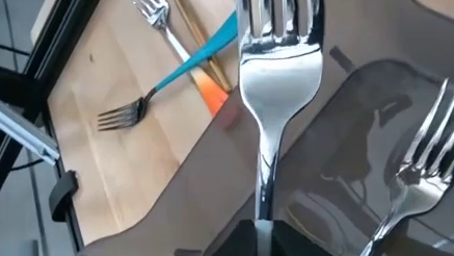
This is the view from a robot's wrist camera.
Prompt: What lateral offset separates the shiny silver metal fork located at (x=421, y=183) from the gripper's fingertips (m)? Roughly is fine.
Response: 0.07 m to the right

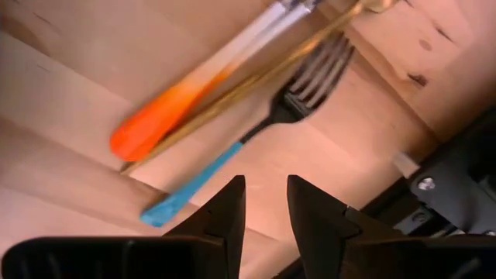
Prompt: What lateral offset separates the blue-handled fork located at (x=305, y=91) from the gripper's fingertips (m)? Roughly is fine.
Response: 0.02 m to the right

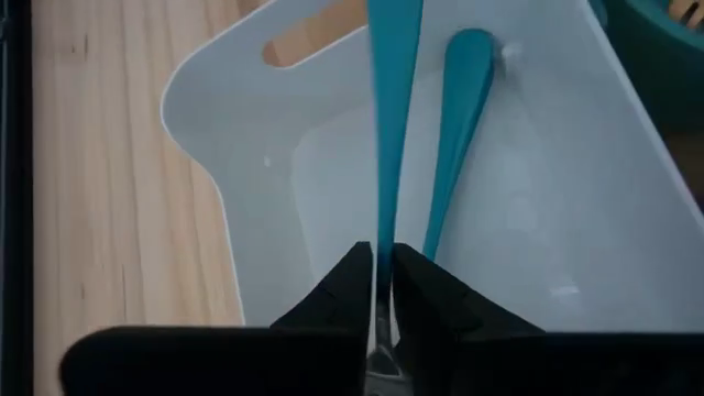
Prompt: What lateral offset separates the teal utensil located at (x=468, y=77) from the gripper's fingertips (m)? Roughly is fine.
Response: 0.04 m to the right

